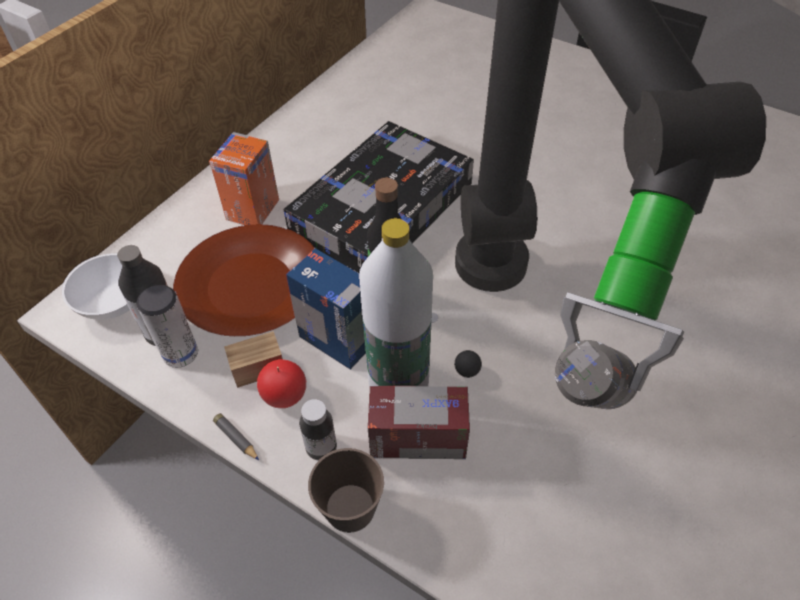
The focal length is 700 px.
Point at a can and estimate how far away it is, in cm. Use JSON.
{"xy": [167, 325], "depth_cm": 95.6}
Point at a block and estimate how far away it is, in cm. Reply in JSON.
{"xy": [252, 357], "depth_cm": 99.0}
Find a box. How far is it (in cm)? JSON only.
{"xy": [418, 422], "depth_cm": 88.2}
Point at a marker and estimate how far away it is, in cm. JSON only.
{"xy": [234, 435], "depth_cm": 94.8}
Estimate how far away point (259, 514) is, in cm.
160.5
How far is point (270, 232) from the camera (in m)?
1.183
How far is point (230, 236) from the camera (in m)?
1.179
